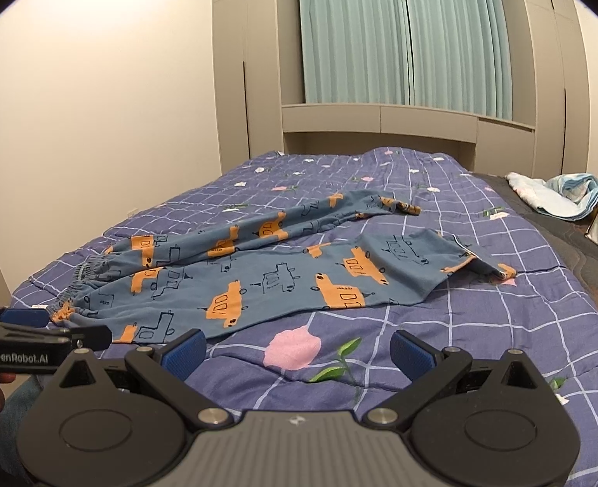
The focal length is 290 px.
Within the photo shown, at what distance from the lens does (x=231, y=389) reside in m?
0.183

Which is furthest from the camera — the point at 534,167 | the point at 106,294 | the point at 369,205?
the point at 534,167

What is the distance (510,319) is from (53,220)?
5.010 feet

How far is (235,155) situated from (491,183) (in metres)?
1.762

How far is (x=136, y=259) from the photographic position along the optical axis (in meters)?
0.359

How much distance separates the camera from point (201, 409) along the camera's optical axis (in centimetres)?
5.6

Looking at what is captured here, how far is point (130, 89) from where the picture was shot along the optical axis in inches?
48.84

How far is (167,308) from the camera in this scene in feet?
0.958

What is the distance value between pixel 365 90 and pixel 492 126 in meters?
1.037

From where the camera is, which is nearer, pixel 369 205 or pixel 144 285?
pixel 144 285

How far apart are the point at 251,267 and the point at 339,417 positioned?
344 mm

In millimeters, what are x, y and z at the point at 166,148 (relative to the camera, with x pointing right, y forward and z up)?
(-824, 1603, 605)

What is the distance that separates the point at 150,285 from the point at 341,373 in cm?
27.5

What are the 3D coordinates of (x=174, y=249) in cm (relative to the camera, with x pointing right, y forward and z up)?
(-17.7, 38.5, -0.6)

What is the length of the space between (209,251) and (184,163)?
1.602 m

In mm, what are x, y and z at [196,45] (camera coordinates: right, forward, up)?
(-737, 1639, 1455)

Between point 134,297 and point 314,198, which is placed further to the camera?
point 314,198

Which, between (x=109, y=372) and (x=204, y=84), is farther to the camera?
(x=204, y=84)

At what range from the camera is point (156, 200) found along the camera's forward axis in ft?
5.198

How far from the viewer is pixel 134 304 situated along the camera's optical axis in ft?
0.978

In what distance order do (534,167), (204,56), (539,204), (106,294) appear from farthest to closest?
(204,56) > (534,167) > (539,204) > (106,294)

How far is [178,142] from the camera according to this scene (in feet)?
5.562

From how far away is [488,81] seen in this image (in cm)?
165.8
